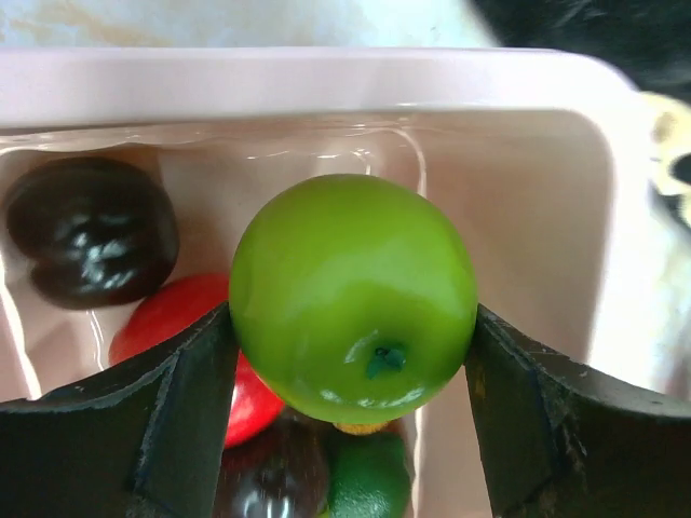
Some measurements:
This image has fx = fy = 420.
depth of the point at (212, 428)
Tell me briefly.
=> From the lens, the point at (212, 428) is about 11.2 centimeters away.
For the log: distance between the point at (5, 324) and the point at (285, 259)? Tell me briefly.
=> Measured point to point, the point at (5, 324) and the point at (285, 259) are 14.2 centimeters apart.
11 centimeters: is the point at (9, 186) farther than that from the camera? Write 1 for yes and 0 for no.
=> 1
